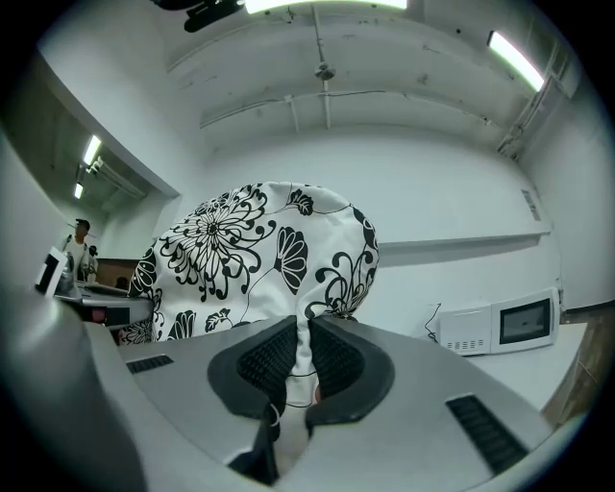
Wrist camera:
<question>distance from camera to the spot at pixel <212, 214> (meters)?</question>
<answer>0.148</answer>
<question>Report the depth value at the spot at pixel <249, 199>. (Unit: meters)</question>
<answer>0.151</answer>
<question>depth from camera for the spot at pixel <260, 200>
(Unit: meters)</question>
<answer>0.149</answer>
<question>In this picture, how far from the camera is the spot at pixel <208, 210> (meters)?</question>
<answer>0.150</answer>
<question>Estimate the camera's range to the spot at pixel <236, 199>. (Unit: meters)</question>
<answer>0.152</answer>
<question>What's the z-distance of the spot at pixel <246, 208> from the camera (meters)?</question>
<answer>0.149</answer>
